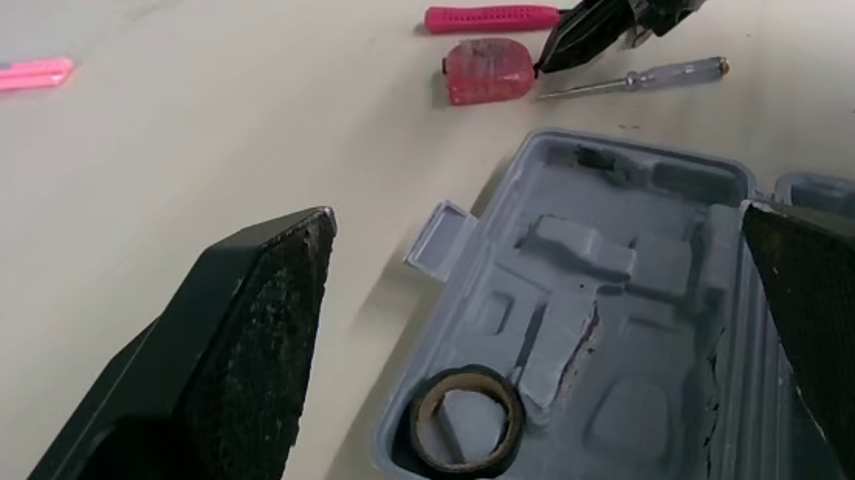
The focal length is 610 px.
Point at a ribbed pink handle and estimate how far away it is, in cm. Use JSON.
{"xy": [497, 16], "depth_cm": 45.8}
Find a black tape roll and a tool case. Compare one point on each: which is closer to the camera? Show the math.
Black tape roll: pixel (473, 378), depth ≈ 22.8 cm
Tool case: pixel (607, 259), depth ≈ 27.0 cm
Depths: 22.8 < 27.0
Closer to the camera: black tape roll
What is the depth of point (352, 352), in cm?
25.2
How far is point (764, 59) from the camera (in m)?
0.406
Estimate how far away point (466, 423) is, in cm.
21.7
